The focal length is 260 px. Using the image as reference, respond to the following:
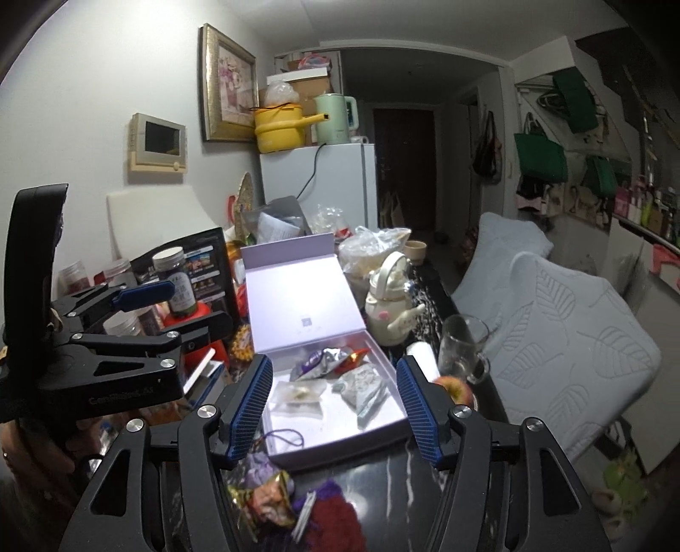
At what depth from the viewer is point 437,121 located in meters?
3.016

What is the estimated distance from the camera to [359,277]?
62.1 centimetres

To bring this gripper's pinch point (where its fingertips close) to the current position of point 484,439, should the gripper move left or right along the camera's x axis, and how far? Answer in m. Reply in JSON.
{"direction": "right", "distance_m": 0.046}

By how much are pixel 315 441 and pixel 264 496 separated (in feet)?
0.454

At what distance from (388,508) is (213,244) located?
0.559 m

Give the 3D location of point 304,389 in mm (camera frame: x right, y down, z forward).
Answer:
(-53, 172, 426)

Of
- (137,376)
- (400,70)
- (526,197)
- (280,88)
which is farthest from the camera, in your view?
(400,70)

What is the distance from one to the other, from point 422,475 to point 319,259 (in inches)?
19.68

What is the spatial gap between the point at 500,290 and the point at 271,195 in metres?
1.010

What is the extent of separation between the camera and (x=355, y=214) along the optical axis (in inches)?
44.54

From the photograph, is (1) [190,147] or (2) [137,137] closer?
(2) [137,137]

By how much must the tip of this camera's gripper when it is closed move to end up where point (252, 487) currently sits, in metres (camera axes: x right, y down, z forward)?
(-0.108, 0.220, 0.127)

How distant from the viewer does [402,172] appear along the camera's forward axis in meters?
3.465

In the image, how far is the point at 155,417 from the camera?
309mm

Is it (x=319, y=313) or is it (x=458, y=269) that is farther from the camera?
(x=458, y=269)

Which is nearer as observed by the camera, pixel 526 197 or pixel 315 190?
pixel 315 190

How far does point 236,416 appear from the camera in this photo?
0.078m

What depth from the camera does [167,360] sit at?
0.097 meters

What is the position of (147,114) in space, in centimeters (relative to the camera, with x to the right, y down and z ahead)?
(-48.9, -45.7, 43.2)

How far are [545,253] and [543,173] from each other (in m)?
1.294

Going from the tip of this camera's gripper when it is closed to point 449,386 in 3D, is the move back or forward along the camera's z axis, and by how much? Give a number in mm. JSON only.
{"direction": "forward", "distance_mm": 204}

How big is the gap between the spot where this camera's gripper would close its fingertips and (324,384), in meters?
0.352

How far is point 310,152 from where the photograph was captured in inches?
39.66

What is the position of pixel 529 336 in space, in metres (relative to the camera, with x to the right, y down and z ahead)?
(0.426, 0.101, 0.452)

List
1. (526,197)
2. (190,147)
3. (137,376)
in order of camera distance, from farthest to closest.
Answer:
(526,197) → (190,147) → (137,376)

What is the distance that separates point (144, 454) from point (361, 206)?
45.37 inches

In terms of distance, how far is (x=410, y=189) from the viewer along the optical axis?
139.86 inches
